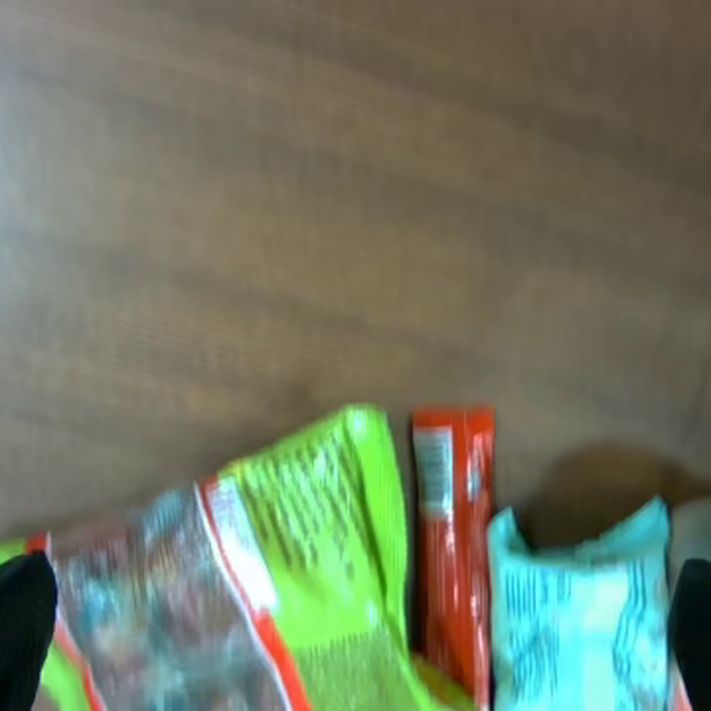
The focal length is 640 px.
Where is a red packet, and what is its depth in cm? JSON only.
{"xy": [451, 427], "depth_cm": 26.8}
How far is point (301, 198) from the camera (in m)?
0.259
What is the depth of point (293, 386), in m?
0.264
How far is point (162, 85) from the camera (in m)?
0.250
